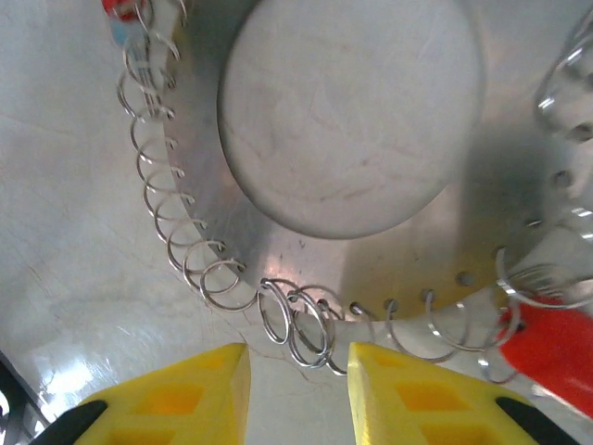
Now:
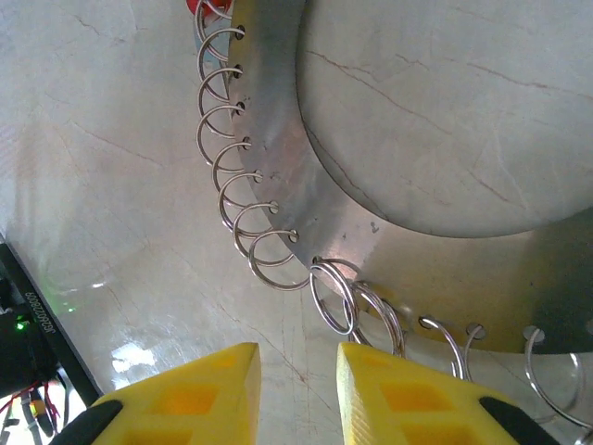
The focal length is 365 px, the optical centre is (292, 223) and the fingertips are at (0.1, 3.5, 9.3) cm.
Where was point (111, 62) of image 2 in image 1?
[24, 47]
